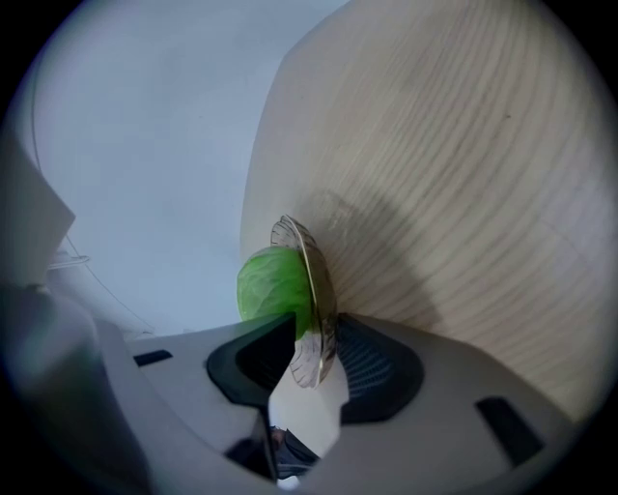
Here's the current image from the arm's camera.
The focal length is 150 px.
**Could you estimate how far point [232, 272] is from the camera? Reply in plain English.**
It's roughly 116.2cm from the lens.

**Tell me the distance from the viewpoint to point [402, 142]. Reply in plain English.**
The camera is 6.1cm from point [402, 142].

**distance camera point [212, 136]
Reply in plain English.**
Looks like 45.2cm.

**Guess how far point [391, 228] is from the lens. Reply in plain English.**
Looks like 7.3cm.

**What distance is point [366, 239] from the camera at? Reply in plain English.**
Around 8.8cm.

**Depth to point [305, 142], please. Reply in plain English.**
The camera is 15.4cm from point [305, 142].

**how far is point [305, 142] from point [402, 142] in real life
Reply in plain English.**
About 12.8cm.

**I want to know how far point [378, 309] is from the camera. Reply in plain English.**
Around 7.9cm.

